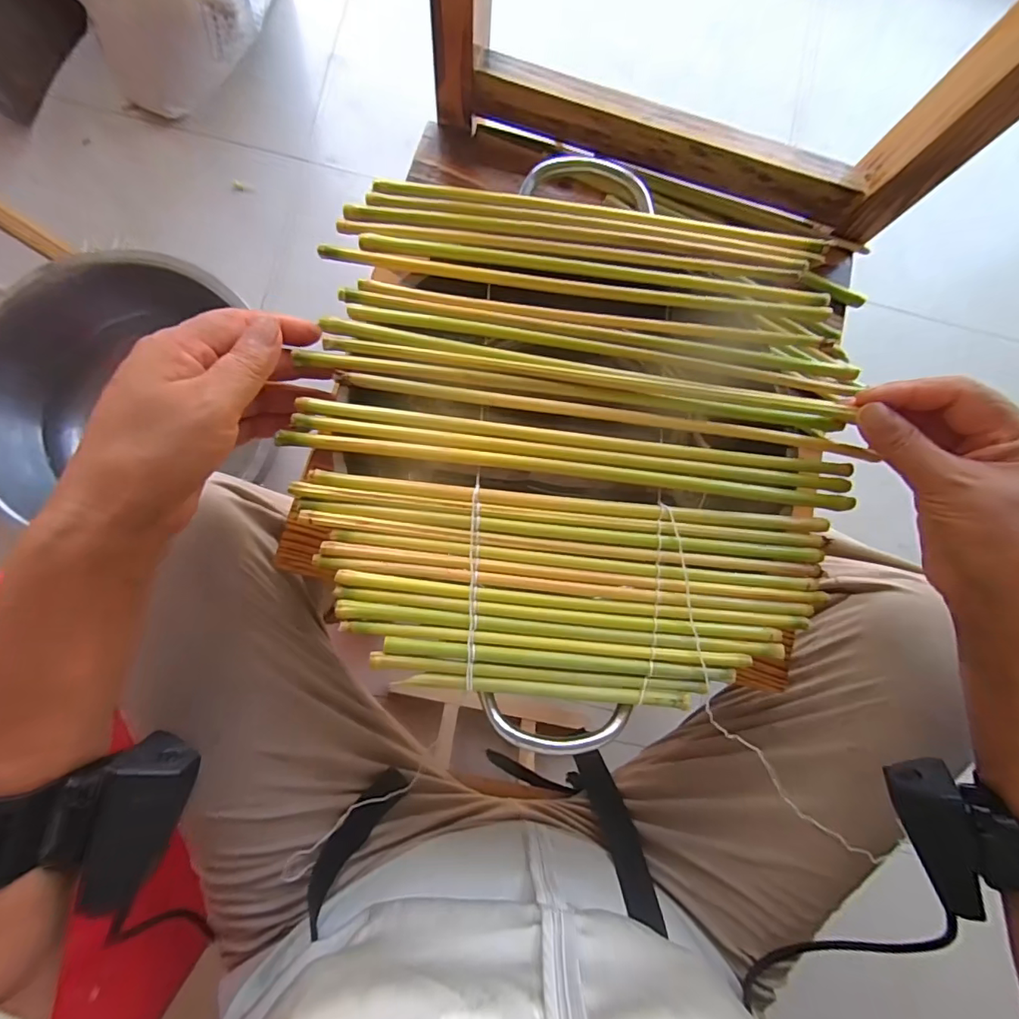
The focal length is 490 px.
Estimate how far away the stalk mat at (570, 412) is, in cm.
29.9
